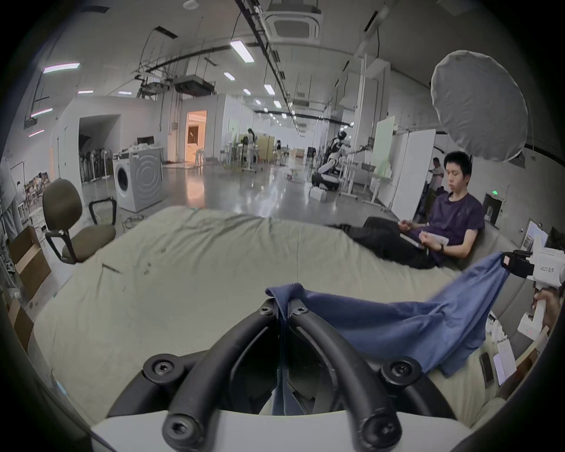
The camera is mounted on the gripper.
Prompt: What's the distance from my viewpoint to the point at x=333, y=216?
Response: The estimated depth of the point at x=333, y=216 from the camera is 249 centimetres.

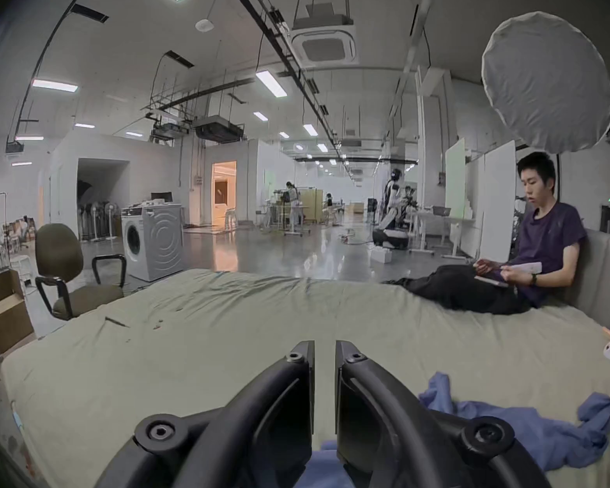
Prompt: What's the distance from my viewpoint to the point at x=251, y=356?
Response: The estimated depth of the point at x=251, y=356 from the camera is 49 centimetres.

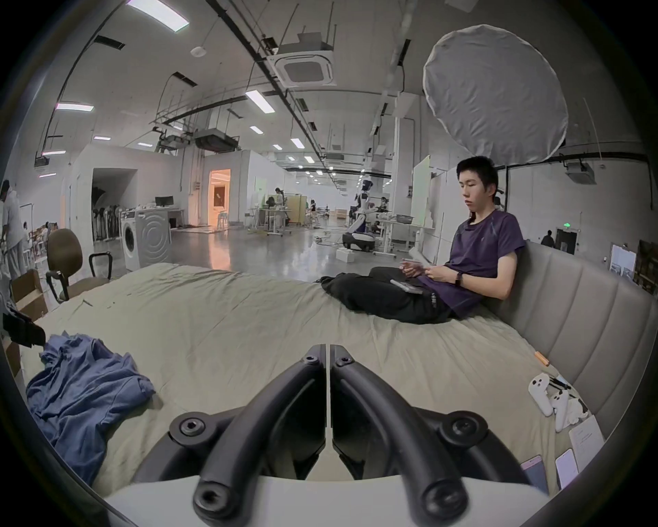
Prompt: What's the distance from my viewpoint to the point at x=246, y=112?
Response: The estimated depth of the point at x=246, y=112 from the camera is 505 centimetres.

